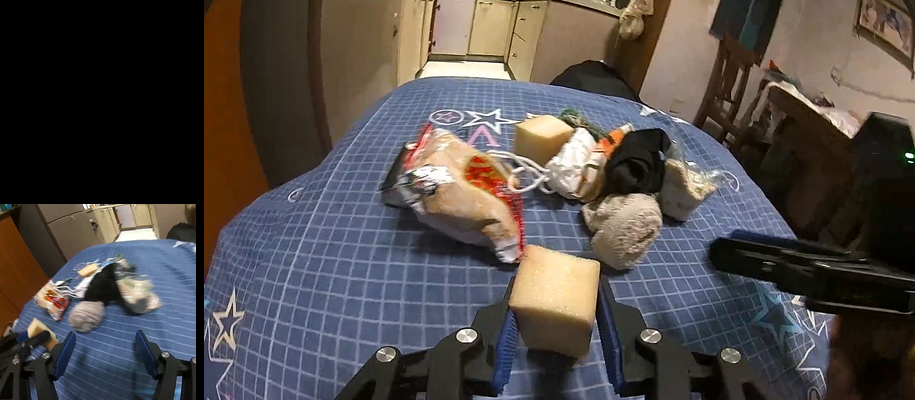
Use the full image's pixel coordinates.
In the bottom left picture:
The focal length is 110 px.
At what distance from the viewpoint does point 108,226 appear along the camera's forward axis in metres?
1.689

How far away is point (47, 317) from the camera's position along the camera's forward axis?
0.235 m

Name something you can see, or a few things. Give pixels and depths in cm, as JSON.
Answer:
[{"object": "grey woolly ball", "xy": [87, 319], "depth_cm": 15.5}, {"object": "grey fridge", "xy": [61, 222], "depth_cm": 70.5}]

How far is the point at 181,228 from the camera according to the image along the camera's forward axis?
76.0cm

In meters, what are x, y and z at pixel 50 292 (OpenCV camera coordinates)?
(-0.088, -0.018, 0.194)

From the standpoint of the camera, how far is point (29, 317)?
0.887ft

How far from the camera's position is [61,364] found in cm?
6.9

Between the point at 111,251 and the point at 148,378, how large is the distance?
14.01 inches

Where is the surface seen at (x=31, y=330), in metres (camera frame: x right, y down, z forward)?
(-0.094, 0.039, 0.133)

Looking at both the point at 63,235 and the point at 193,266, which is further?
the point at 63,235

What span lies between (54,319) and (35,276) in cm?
86.6

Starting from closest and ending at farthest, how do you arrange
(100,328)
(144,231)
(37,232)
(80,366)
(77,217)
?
(80,366), (100,328), (37,232), (77,217), (144,231)

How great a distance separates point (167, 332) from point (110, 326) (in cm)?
8.3

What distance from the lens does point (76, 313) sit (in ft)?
0.514

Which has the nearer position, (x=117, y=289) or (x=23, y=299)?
(x=117, y=289)

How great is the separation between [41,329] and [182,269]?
282 mm

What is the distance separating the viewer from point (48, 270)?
957 millimetres

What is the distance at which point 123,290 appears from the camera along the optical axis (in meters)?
0.147
